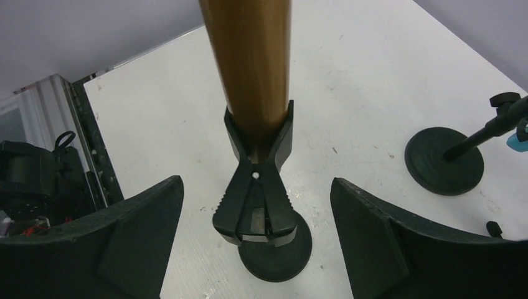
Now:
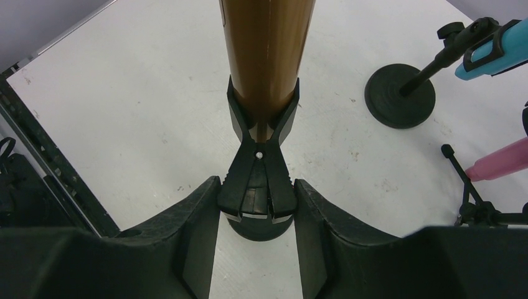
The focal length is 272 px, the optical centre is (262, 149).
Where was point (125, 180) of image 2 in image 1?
hidden
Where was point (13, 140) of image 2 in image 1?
[73, 134]
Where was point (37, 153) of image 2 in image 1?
[88, 150]
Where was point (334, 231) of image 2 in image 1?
on the gripper
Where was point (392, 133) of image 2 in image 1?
[431, 198]
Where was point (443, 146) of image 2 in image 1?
[489, 223]
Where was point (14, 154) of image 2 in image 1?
[70, 146]
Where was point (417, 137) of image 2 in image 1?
[459, 207]
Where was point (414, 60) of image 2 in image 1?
[463, 126]
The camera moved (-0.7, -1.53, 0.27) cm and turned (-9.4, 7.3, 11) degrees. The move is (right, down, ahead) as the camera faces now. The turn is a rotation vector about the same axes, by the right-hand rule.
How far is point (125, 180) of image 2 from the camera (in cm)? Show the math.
Same point in image 1: hidden, so can't triangulate
Depth ≈ 43.5 cm
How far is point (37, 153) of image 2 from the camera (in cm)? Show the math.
Same point in image 1: (88, 150)
Lens distortion: small
Corrected for the turn = (88, 150) rotated by (9.4, -7.3, -11) degrees = (33, 144)
Parallax in y = 144 - 153 = -9 px, too small to triangulate
Depth ≈ 45.1 cm
